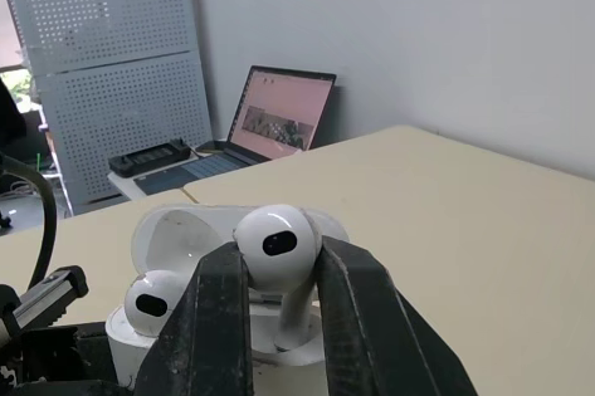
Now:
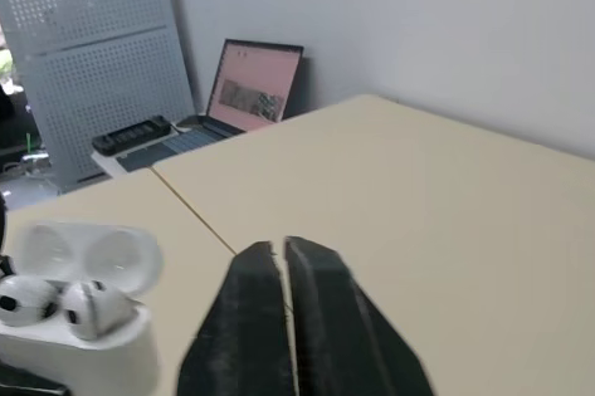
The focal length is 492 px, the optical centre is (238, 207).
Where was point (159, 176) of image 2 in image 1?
[190, 197]
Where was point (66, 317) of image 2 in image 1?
hidden
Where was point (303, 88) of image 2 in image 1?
[334, 117]
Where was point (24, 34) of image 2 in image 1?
[47, 51]
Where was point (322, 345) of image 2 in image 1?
on the gripper
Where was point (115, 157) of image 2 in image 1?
[132, 179]
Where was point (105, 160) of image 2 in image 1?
[122, 181]
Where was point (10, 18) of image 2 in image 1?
[35, 34]
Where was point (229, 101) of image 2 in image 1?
[253, 128]
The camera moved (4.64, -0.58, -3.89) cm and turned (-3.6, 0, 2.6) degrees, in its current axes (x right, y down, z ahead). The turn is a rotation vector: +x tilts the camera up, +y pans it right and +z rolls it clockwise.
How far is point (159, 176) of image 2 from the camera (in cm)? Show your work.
Same point in image 1: (190, 197)
Lens distortion: small
Without the rotation = (190, 197) rotated by (3.6, 0, -2.6) degrees = (189, 168)
Shift in x = 189 - 159 = 30 px
Pixels from centre = 189 - 238 = -49 px
Depth = (focal length * move right - pixels from centre * move ahead) / shift = (492 * 4.64 - (-49) * (-3.89)) / 30 = (2282.88 - 190.61) / 30 = 2092.27 / 30 = 69.7 cm
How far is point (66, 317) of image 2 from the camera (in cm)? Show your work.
Same point in image 1: hidden, so can't triangulate
Estimated depth: about 14.1 cm
